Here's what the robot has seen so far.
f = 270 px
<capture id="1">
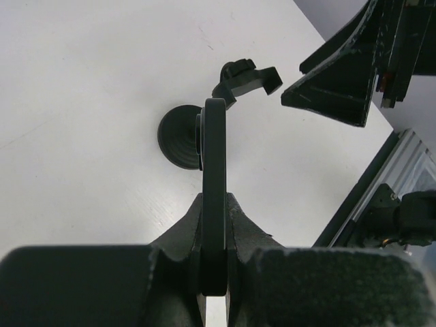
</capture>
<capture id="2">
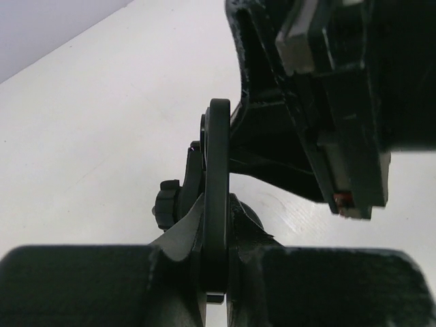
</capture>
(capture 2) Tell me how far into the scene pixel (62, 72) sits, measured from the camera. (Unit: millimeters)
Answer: 461
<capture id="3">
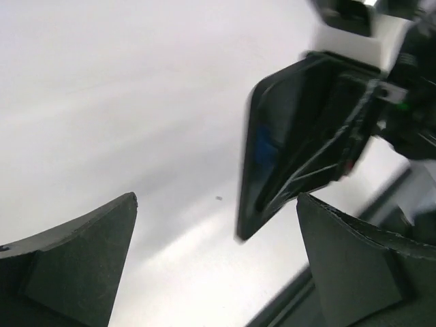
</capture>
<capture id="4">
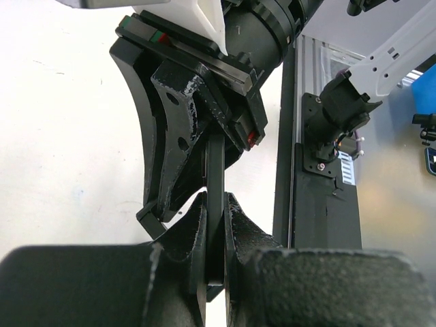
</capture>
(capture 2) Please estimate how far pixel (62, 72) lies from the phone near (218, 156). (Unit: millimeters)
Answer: 485
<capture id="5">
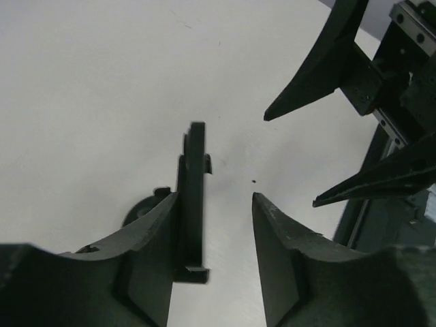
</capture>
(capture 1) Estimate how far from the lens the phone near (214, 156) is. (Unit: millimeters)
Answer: 96
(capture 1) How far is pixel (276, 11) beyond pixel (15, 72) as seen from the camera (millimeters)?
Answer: 232
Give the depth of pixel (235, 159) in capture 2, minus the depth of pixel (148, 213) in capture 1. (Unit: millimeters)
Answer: -251
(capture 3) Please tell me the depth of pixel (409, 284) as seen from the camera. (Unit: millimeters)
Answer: 61
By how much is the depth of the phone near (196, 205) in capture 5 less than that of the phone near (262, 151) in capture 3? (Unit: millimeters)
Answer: 42
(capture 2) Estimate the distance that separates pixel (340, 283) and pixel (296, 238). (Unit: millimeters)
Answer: 330
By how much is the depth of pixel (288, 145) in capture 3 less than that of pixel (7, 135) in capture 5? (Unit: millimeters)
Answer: 180
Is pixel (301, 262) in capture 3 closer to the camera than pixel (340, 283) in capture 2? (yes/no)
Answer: no
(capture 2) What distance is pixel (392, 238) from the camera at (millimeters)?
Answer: 334
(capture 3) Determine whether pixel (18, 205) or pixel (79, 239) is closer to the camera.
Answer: pixel (79, 239)
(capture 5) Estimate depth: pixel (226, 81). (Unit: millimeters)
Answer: 477
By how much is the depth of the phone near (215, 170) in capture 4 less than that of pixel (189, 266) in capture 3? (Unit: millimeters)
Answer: 268
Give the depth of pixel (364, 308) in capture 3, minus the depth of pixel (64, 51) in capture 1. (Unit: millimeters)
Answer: -331
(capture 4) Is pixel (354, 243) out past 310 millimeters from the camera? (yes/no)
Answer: yes
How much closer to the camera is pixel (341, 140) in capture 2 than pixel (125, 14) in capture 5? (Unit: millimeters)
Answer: 397
